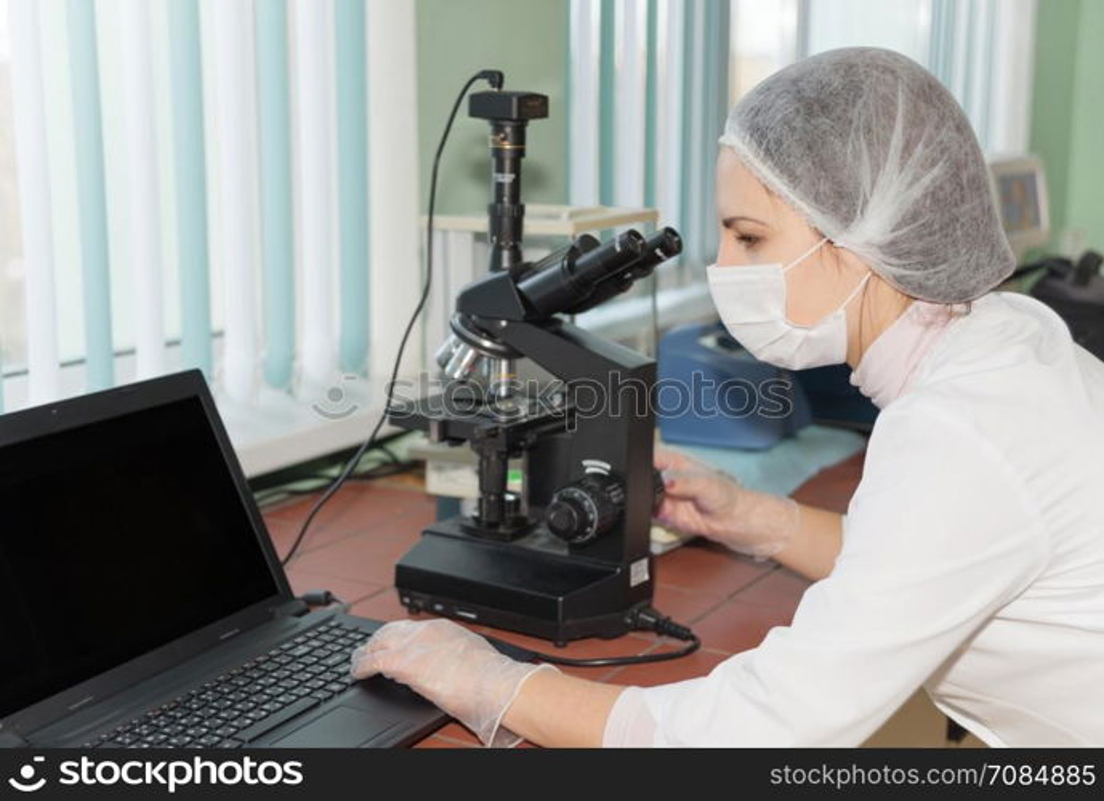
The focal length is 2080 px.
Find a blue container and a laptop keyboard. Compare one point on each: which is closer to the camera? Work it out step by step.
Blue container: pixel (723, 393), depth: about 245.3 cm
Laptop keyboard: pixel (247, 694), depth: about 162.6 cm
Comparison: 162.6 < 245.3
Closer: laptop keyboard
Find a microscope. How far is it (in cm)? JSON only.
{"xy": [539, 425], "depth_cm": 183.8}
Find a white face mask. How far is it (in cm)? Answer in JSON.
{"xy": [769, 319], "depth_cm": 166.5}
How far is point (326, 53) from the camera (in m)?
2.20
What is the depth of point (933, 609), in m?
1.46
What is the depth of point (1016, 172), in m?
3.33
